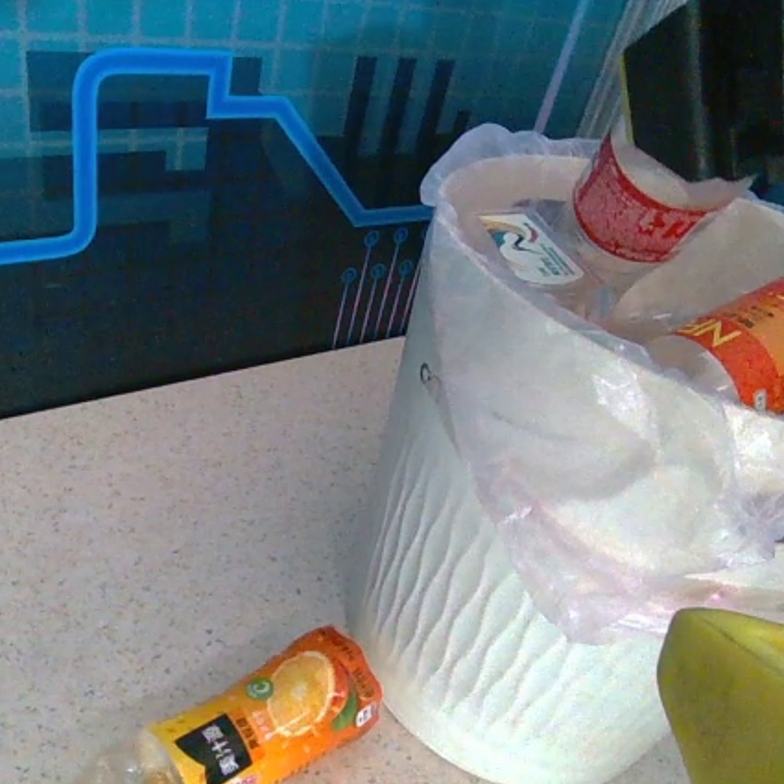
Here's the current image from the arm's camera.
If you crop this photo a little at a time from the top edge, which of the red-labelled bottle seen at (646, 196) or the thin plastic liner seen at (628, 493) gets cut off first? -> the red-labelled bottle
When handing tools across in bottom-to-top image order, which of the thin plastic liner seen at (628, 493) or the red-labelled bottle seen at (646, 196) passes over last? -> the red-labelled bottle
If you covered the right half of this photo with your hand, would most of the red-labelled bottle seen at (646, 196) still be visible? -> no
